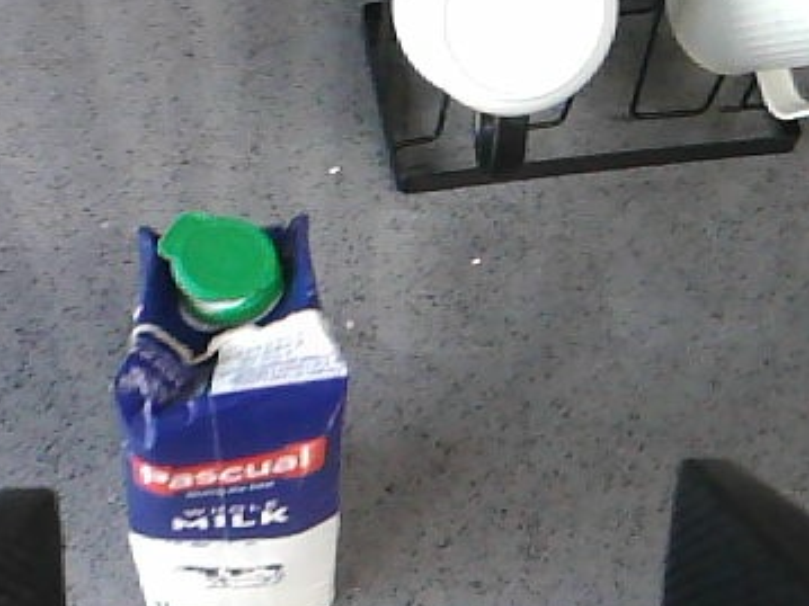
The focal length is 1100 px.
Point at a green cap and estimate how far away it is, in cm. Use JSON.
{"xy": [224, 255], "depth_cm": 32.9}
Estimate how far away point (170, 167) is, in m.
0.592
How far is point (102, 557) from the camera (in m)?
0.475
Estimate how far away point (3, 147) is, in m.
0.591
